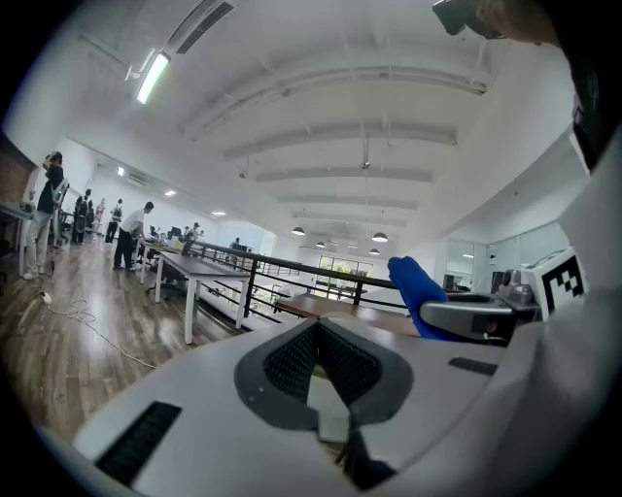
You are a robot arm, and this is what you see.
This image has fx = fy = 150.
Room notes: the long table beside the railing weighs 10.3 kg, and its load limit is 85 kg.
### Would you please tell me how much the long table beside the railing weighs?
10.3 kg

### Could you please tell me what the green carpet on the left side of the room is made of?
It's a brown wood-look floor, not green carpet.

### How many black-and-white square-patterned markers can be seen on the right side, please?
Just one.

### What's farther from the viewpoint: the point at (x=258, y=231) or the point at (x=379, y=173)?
The point at (x=258, y=231).

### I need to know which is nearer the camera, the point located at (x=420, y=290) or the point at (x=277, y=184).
The point located at (x=420, y=290).

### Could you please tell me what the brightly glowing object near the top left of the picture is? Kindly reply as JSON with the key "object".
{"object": "ceiling light"}

